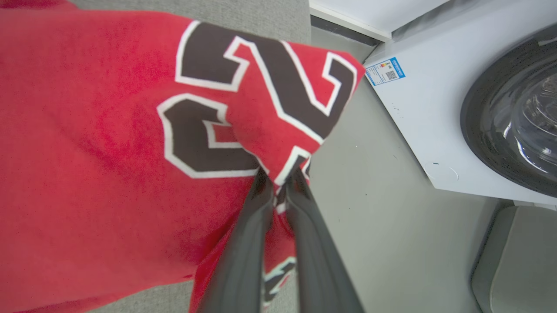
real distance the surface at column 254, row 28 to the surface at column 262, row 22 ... 1.0 centimeters
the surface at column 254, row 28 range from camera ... 17.2 centimeters
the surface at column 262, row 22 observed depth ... 17.6 centimeters
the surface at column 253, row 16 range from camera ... 17.2 centimeters
